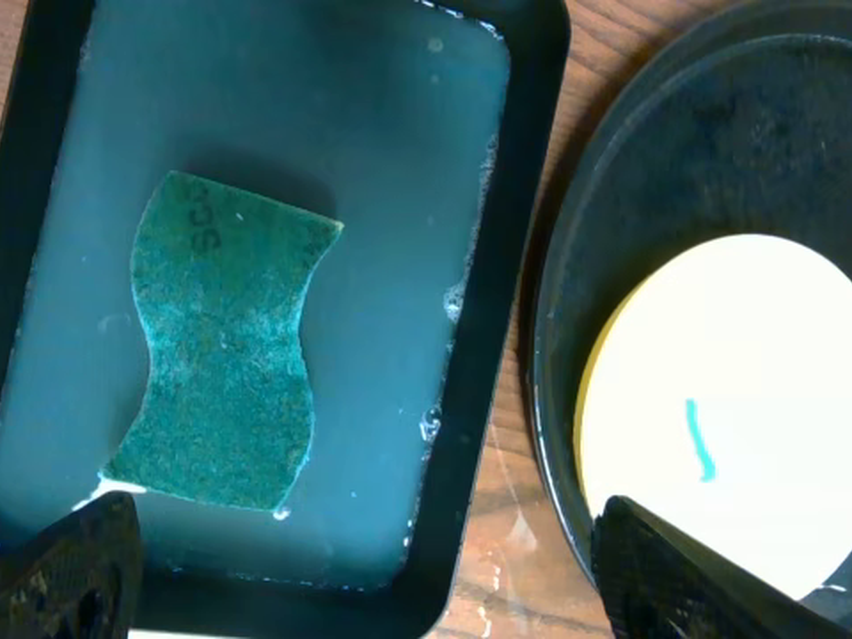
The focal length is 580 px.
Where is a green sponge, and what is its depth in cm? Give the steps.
Pixel: (231, 247)
Edges: (199, 502), (244, 192)
Span in pixels = √((244 − 199)² + (502 − 192)²) = 313 px
Actual span ≈ 12.4 cm
Depth = focal length × actual span ÷ span in pixels = 580 × 12.4 ÷ 313 = 23.0 cm
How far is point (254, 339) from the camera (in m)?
0.23
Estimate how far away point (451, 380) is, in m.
0.25
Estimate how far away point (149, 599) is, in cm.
22.2
